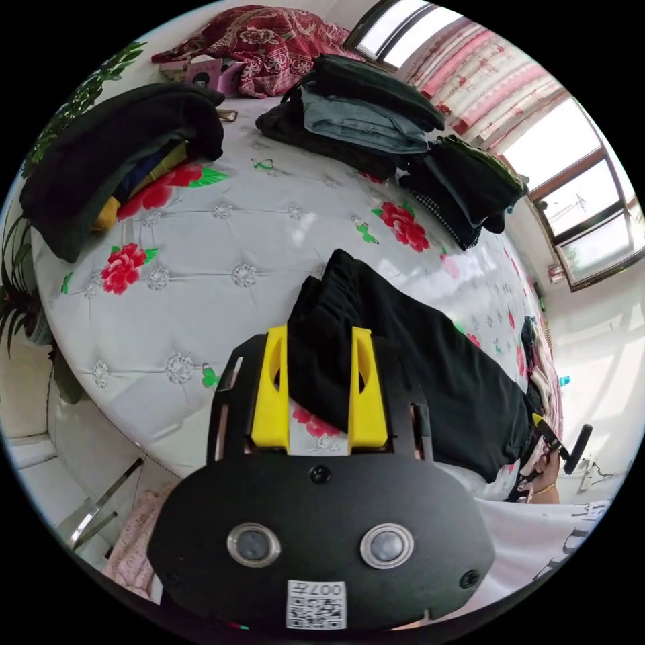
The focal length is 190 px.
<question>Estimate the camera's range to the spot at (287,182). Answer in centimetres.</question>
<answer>It's about 29.3 centimetres away.</answer>
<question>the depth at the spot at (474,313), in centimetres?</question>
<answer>About 41.2 centimetres.</answer>
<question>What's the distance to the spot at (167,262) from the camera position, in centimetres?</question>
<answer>It's about 19.1 centimetres away.</answer>
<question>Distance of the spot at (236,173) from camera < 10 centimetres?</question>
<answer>nope</answer>
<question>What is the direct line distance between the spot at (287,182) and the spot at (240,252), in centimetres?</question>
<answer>The distance is about 18.9 centimetres.</answer>
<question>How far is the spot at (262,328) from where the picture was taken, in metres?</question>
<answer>About 0.220 metres.</answer>
